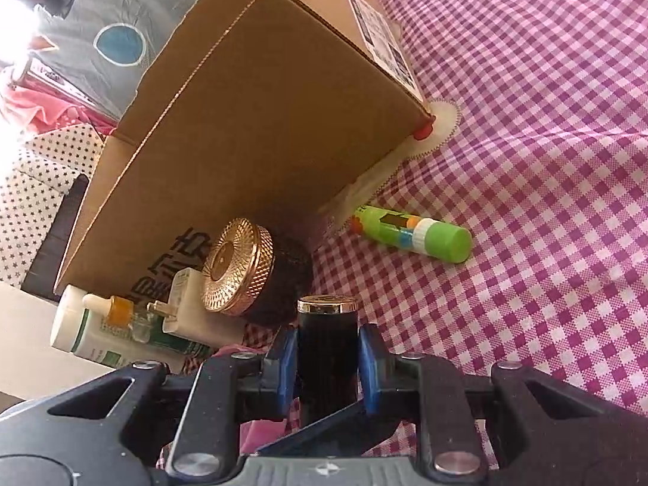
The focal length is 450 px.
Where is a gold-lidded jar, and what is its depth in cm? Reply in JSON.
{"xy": [257, 273], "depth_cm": 21.8}
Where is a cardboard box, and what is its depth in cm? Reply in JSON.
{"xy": [283, 84], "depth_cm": 19.4}
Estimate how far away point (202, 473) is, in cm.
5.6
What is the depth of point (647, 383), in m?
0.098
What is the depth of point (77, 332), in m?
0.269
